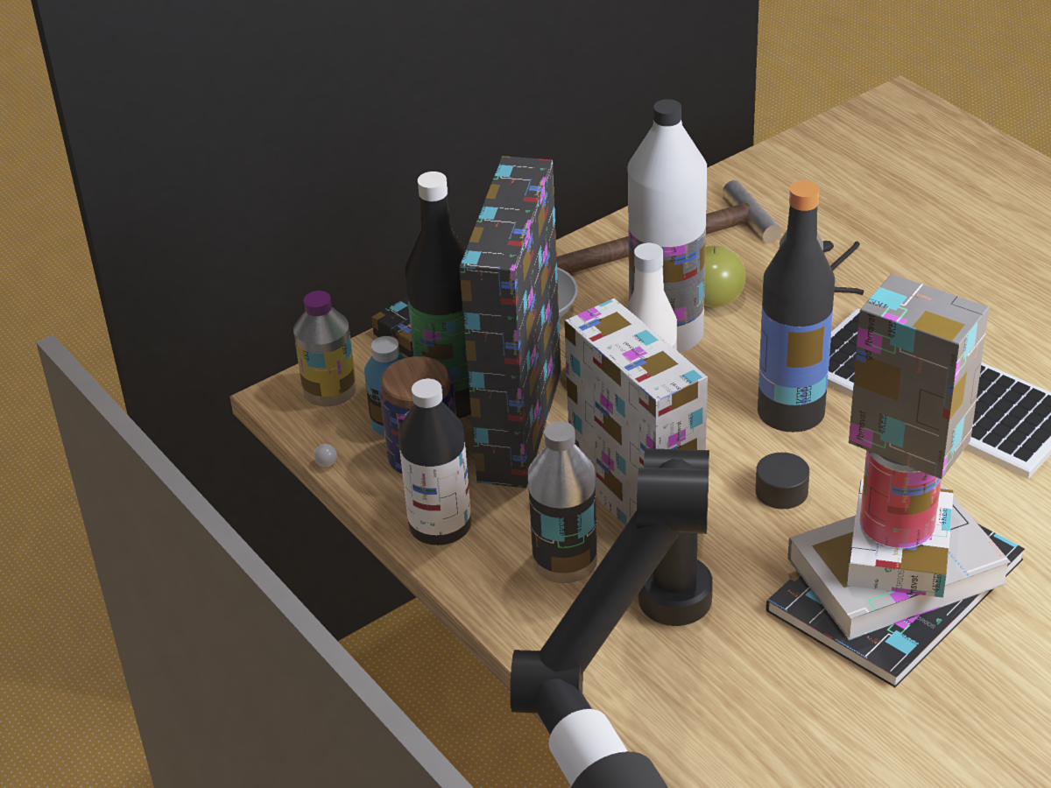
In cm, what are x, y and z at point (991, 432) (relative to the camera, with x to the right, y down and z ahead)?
(50.8, 4.3, 212.3)

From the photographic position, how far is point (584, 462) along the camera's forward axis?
1931mm

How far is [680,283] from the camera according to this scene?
221.2cm

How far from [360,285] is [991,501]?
1015mm

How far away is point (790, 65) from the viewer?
4366 mm

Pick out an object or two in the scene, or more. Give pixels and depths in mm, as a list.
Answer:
- box (628, 398): 1937 mm
- can (898, 503): 1862 mm

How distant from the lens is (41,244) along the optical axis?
3961 millimetres

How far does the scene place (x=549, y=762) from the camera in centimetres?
289.1

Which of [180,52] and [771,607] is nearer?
[771,607]

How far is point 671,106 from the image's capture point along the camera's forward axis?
6.918ft

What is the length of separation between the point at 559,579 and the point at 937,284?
0.670 metres

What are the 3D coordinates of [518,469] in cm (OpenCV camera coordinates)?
(-0.7, 8.2, 209.5)

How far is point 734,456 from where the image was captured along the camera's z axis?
213.7 centimetres

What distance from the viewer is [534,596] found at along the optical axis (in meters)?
1.988

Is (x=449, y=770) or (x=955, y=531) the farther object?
(x=955, y=531)

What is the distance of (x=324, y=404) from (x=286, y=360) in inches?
19.54

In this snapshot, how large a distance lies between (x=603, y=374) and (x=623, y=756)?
46.6cm

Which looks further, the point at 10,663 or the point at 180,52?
the point at 10,663
